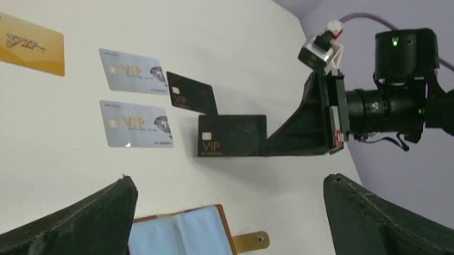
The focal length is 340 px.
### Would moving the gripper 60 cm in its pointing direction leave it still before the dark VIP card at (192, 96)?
No

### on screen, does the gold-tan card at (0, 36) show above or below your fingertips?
Above

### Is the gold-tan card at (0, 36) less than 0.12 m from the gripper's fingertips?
No

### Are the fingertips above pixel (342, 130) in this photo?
No

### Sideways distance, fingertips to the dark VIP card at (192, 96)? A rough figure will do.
Left by 7 cm

